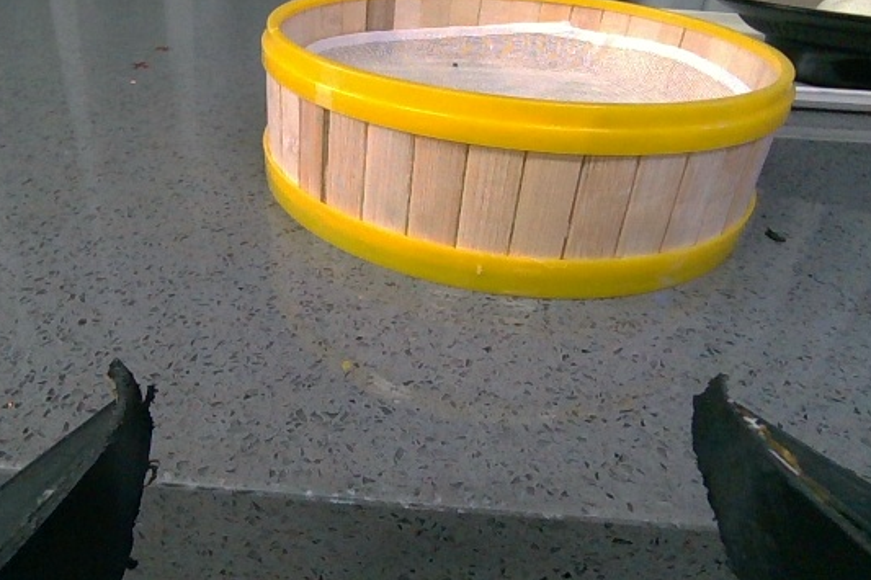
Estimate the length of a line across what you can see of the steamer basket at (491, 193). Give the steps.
Physical size: about 18.4 cm
Edge pixels: (268, 116), (761, 167)
Apparent size = sqrt((761 - 268)^2 + (167 - 116)^2) = 496 px
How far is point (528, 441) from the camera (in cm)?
16.9
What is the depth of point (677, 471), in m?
0.163
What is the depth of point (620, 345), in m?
0.205
